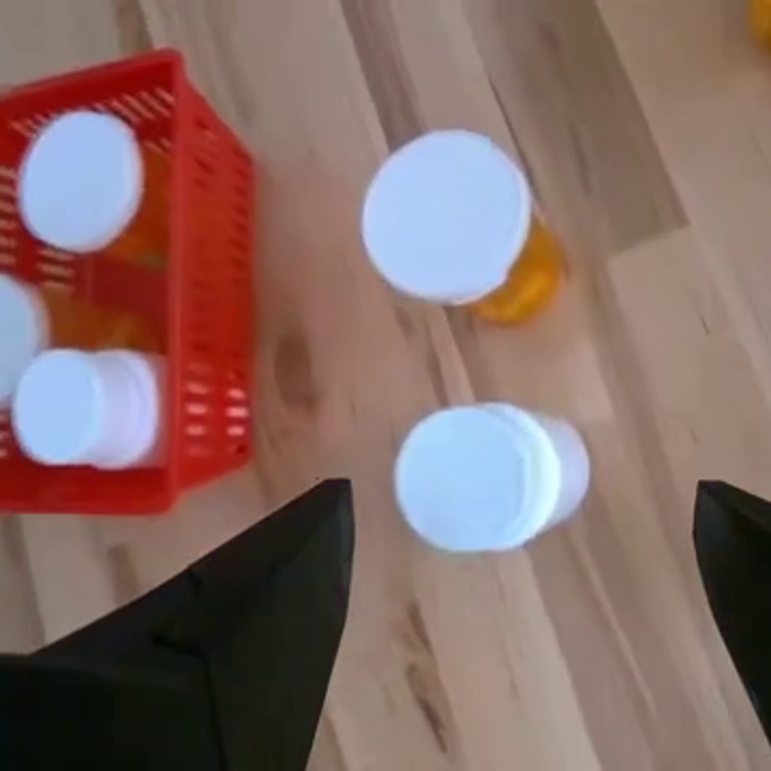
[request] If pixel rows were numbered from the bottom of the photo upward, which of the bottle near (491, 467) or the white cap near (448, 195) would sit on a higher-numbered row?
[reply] the white cap
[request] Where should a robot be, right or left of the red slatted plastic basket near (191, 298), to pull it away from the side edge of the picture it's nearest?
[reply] right
